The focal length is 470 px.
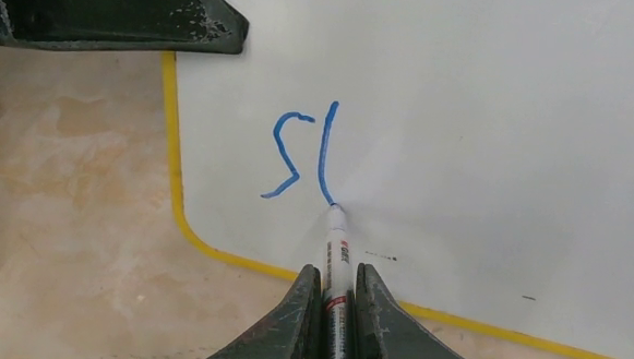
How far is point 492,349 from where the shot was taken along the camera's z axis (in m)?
0.23

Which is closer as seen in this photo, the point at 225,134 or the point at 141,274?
the point at 225,134

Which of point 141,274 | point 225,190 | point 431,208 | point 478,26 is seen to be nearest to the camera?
point 478,26

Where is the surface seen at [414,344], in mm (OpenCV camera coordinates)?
(18, 30, 83)

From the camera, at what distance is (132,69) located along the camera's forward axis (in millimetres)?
319

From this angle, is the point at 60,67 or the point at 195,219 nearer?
the point at 195,219

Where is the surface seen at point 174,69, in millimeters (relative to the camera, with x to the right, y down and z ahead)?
(-59, -46, 205)

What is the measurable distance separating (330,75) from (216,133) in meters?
0.06

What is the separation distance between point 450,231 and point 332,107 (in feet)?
0.24

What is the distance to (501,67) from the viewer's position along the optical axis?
0.16m

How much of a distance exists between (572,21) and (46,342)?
11.09 inches

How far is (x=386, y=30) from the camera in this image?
0.17 metres

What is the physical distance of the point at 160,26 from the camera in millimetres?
181

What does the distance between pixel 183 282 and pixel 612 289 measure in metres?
0.21

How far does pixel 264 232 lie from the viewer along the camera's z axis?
23.3 cm

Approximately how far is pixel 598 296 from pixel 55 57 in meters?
0.35

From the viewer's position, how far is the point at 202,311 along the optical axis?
0.25 metres

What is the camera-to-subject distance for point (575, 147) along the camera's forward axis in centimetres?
16.9

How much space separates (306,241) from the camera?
22.8cm

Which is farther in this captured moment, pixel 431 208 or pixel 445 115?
pixel 431 208

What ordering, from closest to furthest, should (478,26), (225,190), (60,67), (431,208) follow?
1. (478,26)
2. (431,208)
3. (225,190)
4. (60,67)

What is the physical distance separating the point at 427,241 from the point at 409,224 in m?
0.01

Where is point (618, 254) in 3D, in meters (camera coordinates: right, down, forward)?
(0.125, 0.031, 0.183)
